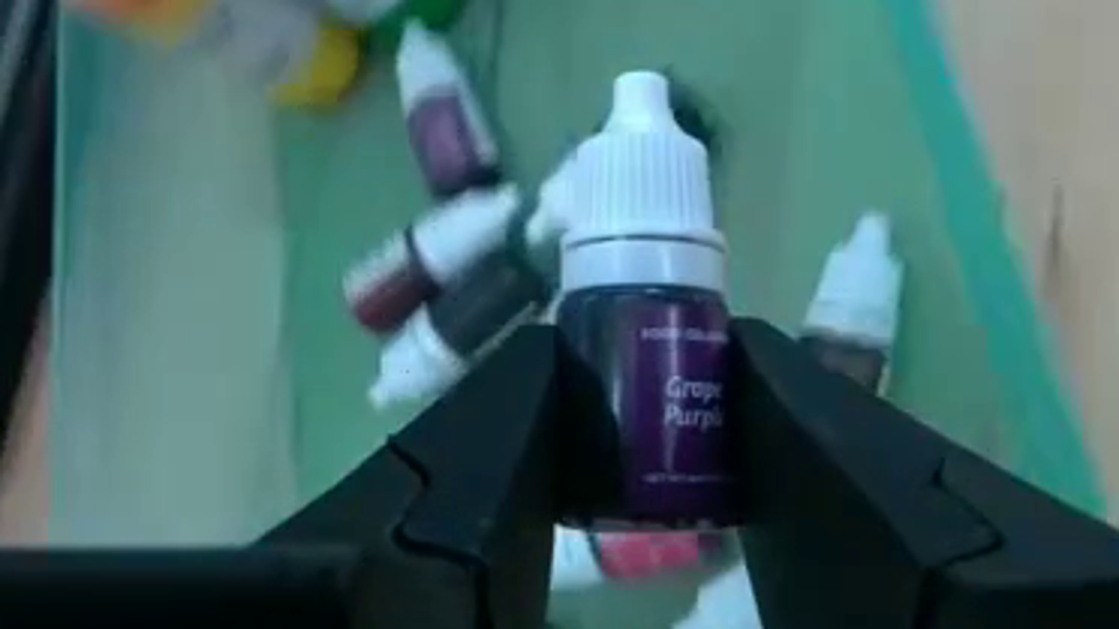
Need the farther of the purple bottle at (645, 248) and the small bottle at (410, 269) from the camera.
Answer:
small bottle
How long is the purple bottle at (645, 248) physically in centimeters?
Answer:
4.5
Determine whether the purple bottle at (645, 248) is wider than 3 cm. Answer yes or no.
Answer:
no
